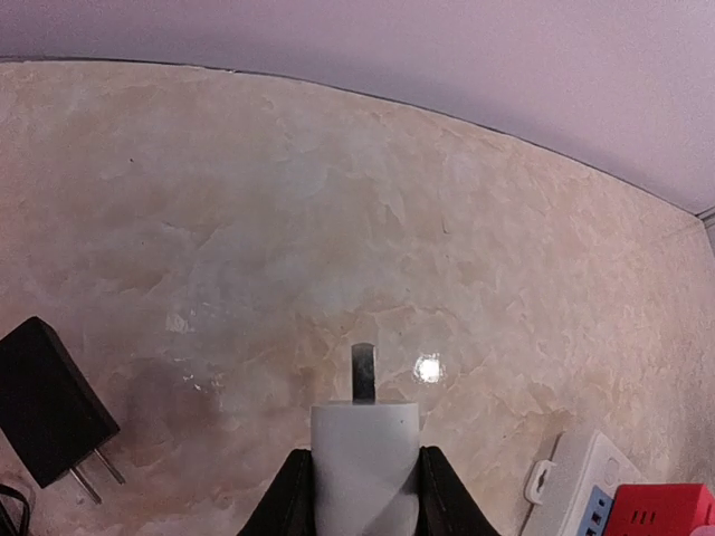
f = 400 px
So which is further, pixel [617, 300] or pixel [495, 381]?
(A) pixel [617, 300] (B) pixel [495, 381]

A

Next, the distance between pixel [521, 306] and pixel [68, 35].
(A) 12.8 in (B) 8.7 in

A

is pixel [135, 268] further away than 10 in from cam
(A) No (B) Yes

A

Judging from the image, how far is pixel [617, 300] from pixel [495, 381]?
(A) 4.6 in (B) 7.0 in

B

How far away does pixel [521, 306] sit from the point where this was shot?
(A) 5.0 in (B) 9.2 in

B

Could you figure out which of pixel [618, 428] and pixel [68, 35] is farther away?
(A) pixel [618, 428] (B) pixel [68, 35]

A

